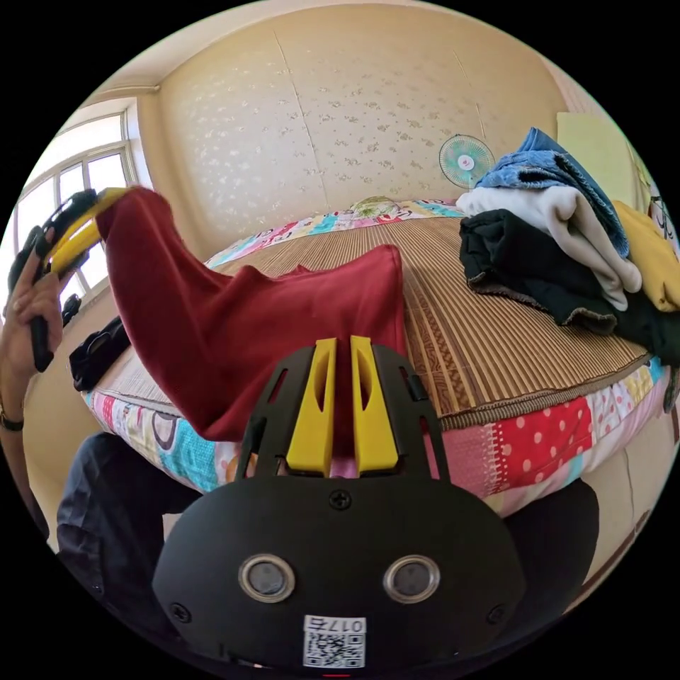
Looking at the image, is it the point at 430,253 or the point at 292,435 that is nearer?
the point at 292,435

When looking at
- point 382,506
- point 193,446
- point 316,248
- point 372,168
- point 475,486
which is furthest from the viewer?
point 372,168

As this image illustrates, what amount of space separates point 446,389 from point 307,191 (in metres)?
1.700

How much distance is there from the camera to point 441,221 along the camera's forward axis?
632 millimetres

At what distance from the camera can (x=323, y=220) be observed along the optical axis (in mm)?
1171

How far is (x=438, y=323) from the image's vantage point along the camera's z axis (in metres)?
0.209

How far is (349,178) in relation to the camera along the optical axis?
117.6 cm

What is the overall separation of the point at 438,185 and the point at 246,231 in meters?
1.641

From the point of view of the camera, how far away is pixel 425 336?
0.197 metres

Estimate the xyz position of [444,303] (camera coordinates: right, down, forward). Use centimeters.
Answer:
(13.5, -5.5, 23.6)

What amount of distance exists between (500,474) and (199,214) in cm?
236.2

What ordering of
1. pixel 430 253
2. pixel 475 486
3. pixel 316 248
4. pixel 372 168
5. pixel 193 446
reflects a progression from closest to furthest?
pixel 475 486 → pixel 193 446 → pixel 430 253 → pixel 316 248 → pixel 372 168

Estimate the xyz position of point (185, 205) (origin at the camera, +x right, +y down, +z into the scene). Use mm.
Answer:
(-1512, -1362, 1287)

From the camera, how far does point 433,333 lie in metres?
0.198

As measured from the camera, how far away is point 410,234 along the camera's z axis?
1.767 ft

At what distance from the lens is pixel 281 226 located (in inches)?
56.15

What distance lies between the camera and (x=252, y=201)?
1.322m

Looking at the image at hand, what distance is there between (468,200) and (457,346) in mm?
389

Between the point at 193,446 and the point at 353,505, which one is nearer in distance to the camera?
the point at 353,505

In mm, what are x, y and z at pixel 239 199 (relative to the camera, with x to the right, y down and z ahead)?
(-872, -1256, 1306)

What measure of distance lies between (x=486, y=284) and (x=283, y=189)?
168.0 cm

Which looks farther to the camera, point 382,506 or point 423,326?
point 423,326

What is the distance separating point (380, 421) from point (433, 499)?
3.5 cm
